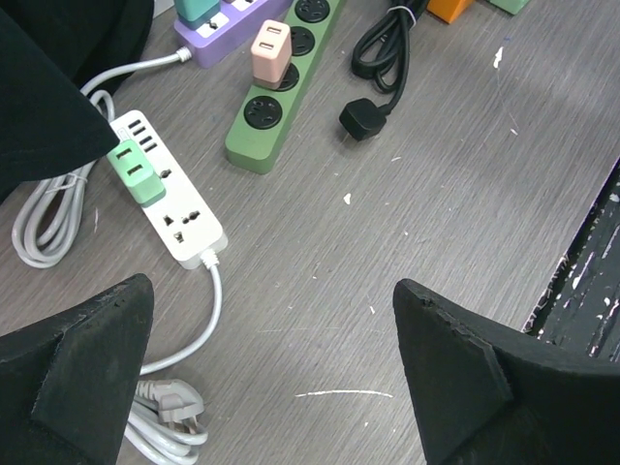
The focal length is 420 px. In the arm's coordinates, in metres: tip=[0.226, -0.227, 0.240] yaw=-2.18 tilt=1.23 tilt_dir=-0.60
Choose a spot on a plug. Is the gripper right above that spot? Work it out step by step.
Plug: at (362, 118)
Where the gripper would land: (285, 346)
Offset right in the image ≈ 0.072 m
Offset up in the image ≈ 0.196 m
Image right, in the arm's axes = (cos(yaw), sin(yaw)) = (cos(-2.18), sin(-2.18)) = (-0.572, -0.820)
Image up, in the arm's axes = (-sin(yaw), cos(yaw)) = (0.820, -0.572)
Move = offset right * image right + offset up * image up = 0.072 * (-0.572, -0.820) + 0.196 * (0.820, -0.572) = (0.120, -0.171) m
New position = tip + move = (0.226, -0.227) + (0.120, -0.171) = (0.346, -0.398) m
Distance to move = sqrt(0.120^2 + (-0.171)^2) = 0.209 m
Lined up (within 0.02 m)? 0.209 >= 0.02, so no
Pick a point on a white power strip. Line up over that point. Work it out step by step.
White power strip: at (183, 220)
Where the gripper would land: (285, 346)
Offset right in the image ≈ -0.087 m
Offset up in the image ≈ 0.104 m
Image right, in the arm's axes = (cos(yaw), sin(yaw)) = (cos(-2.18), sin(-2.18)) = (-0.572, -0.820)
Image up, in the arm's axes = (-sin(yaw), cos(yaw)) = (0.820, -0.572)
Move = offset right * image right + offset up * image up = -0.087 * (-0.572, -0.820) + 0.104 * (0.820, -0.572) = (0.135, 0.012) m
New position = tip + move = (0.226, -0.227) + (0.135, 0.012) = (0.361, -0.215) m
Distance to move = sqrt(0.135^2 + 0.012^2) = 0.136 m
Lined up before the move (within 0.02 m)? 0.136 >= 0.02, so no
